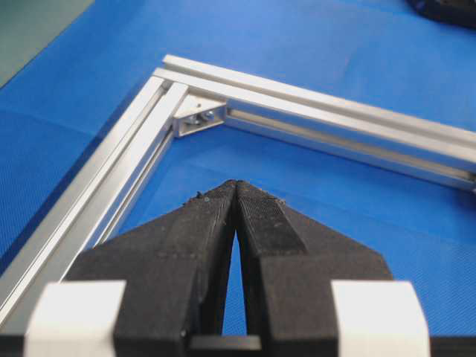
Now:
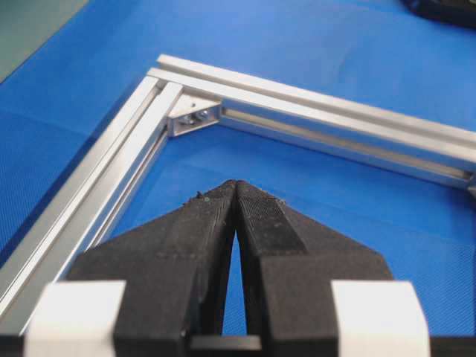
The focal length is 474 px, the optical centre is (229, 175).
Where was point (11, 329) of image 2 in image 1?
[16, 328]
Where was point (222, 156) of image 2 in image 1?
[227, 156]
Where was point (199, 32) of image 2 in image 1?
[204, 32]
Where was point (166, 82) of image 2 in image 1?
[172, 82]
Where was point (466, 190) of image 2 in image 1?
[472, 192]
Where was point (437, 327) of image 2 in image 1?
[440, 327]
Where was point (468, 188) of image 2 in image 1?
[474, 190]
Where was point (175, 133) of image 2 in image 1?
[180, 133]
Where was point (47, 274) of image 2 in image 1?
[53, 274]
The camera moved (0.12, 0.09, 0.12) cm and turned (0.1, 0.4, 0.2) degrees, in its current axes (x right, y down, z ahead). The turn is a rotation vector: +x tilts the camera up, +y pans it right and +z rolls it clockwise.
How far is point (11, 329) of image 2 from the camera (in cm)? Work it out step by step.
Match in image 1: (16, 328)
Lens distortion: small
Without the rotation = (16, 328) rotated by (-0.1, -0.4, -0.2) degrees = (12, 330)
Disparity in x = 12 - 11 = 1 px, too small to triangulate
Depth ~ 20.9 cm
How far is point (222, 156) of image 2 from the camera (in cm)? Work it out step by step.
Match in image 1: (227, 156)
Lens distortion: small
Without the rotation = (227, 156) rotated by (-0.1, -0.4, -0.2) degrees = (224, 157)
Disparity in x = 224 - 222 = 2 px, too small to triangulate
Depth ~ 33.1 cm
